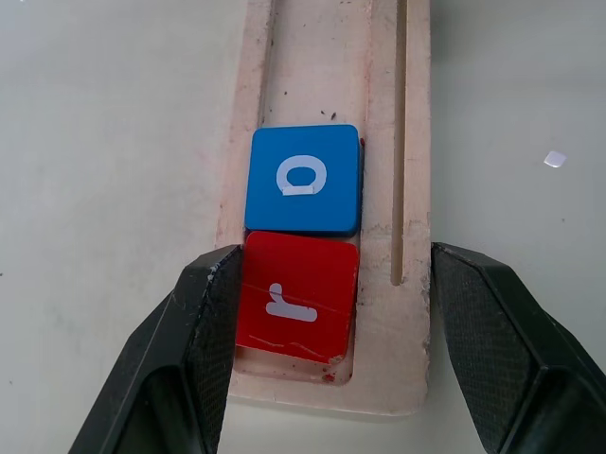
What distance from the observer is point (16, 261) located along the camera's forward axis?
0.398 feet

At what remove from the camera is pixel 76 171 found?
4.99 inches

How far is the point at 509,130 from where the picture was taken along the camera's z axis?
11.0 cm

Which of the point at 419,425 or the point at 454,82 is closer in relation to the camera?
the point at 419,425

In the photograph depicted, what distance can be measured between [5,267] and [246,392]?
0.091m

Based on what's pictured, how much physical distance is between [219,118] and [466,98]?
7.9cm

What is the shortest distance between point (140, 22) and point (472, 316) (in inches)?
5.85

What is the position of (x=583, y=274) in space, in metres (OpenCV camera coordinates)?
(0.074, 0.013, 0.097)

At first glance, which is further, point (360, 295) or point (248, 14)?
point (248, 14)

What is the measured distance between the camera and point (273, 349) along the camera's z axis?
0.313ft

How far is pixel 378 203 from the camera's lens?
0.105 metres

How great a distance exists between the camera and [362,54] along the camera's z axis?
0.120 m

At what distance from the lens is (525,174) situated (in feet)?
0.350

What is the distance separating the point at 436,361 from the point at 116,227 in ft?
0.340

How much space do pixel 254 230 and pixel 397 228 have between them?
40mm

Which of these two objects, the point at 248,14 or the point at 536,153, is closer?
the point at 536,153

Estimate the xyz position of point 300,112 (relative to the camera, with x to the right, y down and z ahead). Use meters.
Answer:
(-0.001, -0.037, 0.119)

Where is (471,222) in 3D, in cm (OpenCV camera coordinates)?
(4.8, -0.1, 10.5)

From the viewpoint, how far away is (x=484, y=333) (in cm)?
7.6

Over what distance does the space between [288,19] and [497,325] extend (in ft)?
0.376

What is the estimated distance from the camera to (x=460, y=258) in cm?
9.0
